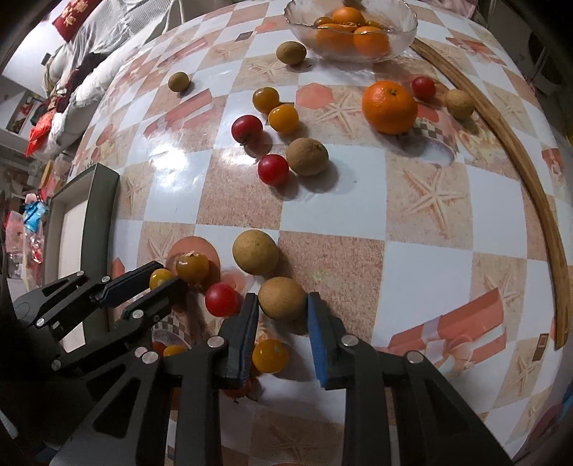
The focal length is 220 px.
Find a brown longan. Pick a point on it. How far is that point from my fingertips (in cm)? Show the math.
Where the fingertips would meet: pixel (283, 305), depth: about 12.9 cm
Brown longan: pixel (282, 298), depth: about 10.5 cm
Forward = object depth - fingertip depth = 10.5 - 12.9 = -2.4 cm
Right of the fingertips: about -0.1 cm
Down from the fingertips: about -1.0 cm
Distance = sqrt(forward^2 + right^2 + down^2) = sqrt((-2.4)^2 + (-0.1)^2 + (-1.0)^2) = 2.6 cm
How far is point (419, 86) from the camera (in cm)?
11.1
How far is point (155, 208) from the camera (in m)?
0.170
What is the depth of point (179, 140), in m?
0.174
